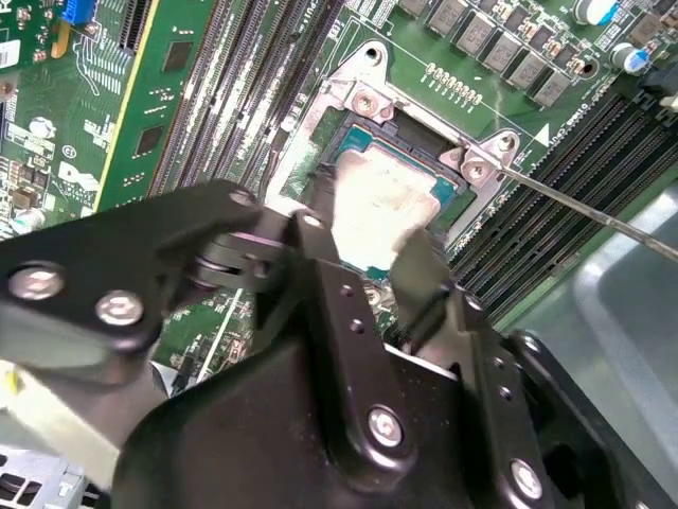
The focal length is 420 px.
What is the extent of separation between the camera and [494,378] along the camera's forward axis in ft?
0.285

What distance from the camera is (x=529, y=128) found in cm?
14.6

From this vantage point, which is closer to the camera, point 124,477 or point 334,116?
point 124,477

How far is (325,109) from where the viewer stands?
145mm

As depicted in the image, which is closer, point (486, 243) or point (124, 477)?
point (124, 477)

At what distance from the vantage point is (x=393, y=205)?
15.6 centimetres

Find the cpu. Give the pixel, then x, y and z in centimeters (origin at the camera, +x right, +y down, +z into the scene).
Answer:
(387,195), at (1.8, -2.1, 15.4)

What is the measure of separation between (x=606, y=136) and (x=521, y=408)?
0.109m

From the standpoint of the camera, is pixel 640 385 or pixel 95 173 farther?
pixel 95 173

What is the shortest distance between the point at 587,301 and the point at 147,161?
0.177 metres

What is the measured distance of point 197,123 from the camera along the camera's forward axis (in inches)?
5.83

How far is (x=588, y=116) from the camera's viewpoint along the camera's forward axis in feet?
0.468

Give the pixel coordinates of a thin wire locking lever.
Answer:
[593, 211]

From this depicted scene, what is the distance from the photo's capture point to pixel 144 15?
0.406 feet

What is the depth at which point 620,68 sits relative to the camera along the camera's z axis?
0.130 m

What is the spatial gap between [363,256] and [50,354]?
0.409ft

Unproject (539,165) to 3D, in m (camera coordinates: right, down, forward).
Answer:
(0.074, -0.032, 0.153)

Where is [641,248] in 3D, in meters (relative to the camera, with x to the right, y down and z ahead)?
(0.117, -0.001, 0.160)
